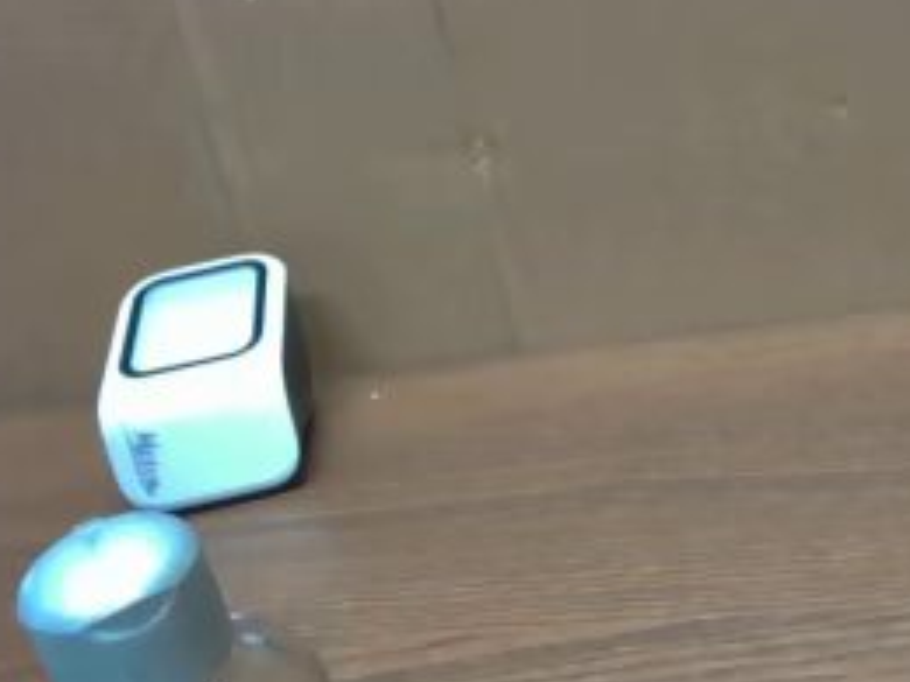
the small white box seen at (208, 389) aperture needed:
9.5 cm
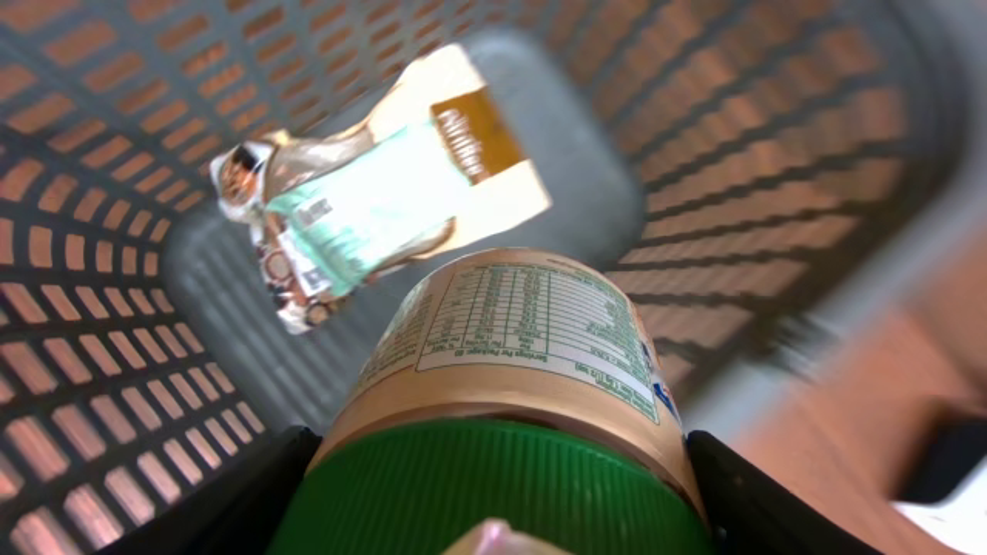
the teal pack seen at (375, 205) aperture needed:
6.9 cm
